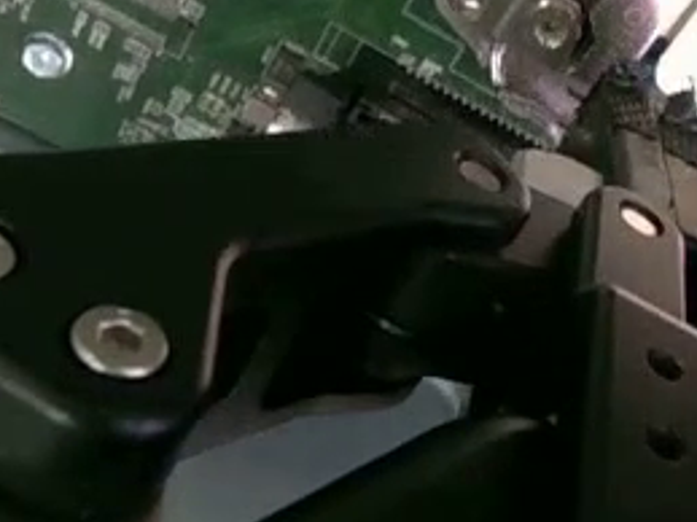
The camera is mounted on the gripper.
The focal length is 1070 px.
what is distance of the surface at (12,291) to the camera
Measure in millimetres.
Roughly 77 millimetres
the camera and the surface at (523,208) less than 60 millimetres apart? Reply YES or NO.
NO
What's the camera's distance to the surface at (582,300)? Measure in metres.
Roughly 0.097 metres
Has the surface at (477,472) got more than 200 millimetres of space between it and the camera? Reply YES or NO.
NO
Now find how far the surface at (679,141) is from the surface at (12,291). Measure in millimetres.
Roughly 97 millimetres
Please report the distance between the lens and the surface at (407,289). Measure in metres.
Roughly 0.105 metres
